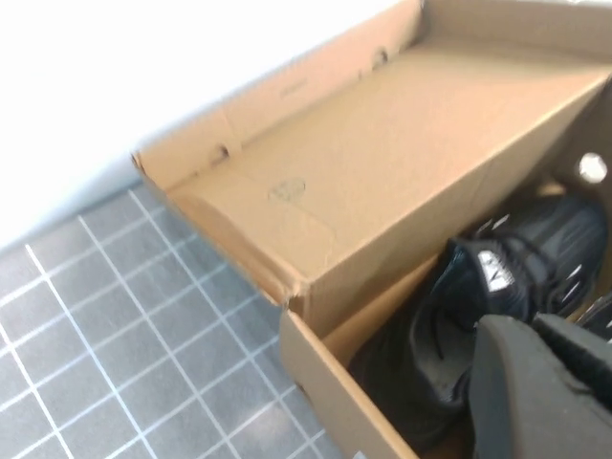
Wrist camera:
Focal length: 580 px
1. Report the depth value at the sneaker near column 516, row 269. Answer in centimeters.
42.4
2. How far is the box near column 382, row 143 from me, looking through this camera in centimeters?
45.7
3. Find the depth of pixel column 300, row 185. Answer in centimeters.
44.2
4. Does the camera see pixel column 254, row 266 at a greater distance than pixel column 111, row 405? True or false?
False
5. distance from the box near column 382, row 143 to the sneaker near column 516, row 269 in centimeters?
13.8
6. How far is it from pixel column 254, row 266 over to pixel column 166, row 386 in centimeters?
14.7
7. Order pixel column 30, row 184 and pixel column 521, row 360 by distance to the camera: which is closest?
pixel column 521, row 360
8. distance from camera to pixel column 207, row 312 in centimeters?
49.0
